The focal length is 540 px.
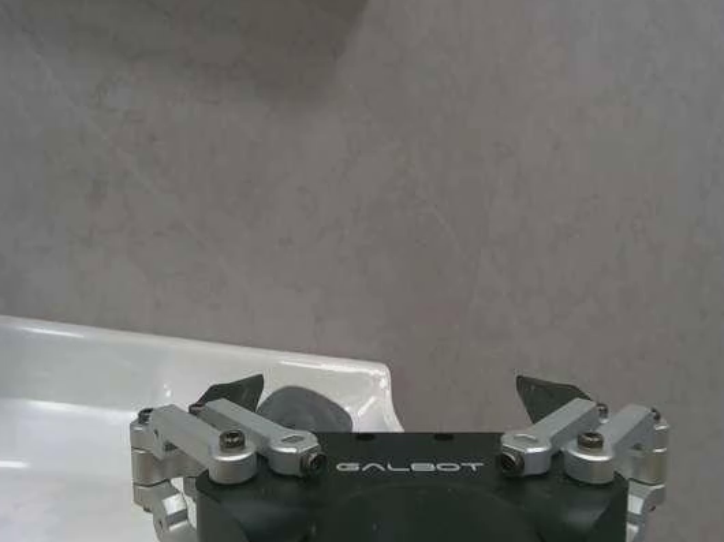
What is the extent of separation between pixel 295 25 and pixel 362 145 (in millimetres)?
127

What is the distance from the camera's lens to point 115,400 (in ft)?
1.61

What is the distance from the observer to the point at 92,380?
0.49 m

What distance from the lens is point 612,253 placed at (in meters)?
0.60

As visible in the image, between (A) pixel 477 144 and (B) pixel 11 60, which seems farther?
(A) pixel 477 144

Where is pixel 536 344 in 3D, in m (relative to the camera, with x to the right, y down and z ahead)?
(0.199, 0.084, 0.607)

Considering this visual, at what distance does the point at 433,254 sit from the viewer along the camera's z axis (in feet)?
1.84

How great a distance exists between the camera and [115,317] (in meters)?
0.51

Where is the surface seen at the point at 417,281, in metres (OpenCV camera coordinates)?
(0.059, 0.011, 0.564)

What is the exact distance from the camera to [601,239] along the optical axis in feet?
1.96

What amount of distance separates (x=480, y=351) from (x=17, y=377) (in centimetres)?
45.6

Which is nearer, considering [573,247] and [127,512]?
[127,512]

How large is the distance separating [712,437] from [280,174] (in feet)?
2.09

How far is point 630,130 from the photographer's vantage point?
58.1cm

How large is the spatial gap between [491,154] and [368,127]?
13.4 centimetres

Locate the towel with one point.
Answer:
(291,408)

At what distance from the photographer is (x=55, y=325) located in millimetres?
488

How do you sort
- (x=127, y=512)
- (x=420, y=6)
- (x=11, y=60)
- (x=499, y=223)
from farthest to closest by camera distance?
(x=499, y=223), (x=420, y=6), (x=11, y=60), (x=127, y=512)
